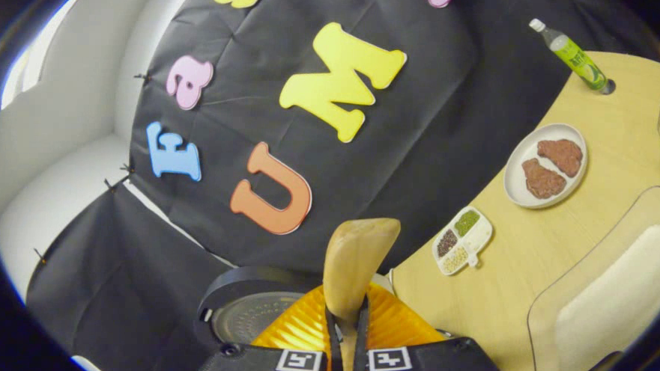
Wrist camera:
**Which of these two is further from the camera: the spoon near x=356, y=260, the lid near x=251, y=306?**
The lid is more distant.

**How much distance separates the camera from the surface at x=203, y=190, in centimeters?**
86.3 centimeters.

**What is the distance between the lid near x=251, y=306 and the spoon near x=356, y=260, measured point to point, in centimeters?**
Somewhere around 17.8 centimeters.

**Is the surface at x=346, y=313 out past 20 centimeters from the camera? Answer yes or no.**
no

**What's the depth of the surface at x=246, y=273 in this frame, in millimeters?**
It's 198 millimeters away.

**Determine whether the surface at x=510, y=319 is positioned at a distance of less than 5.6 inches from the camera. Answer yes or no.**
no

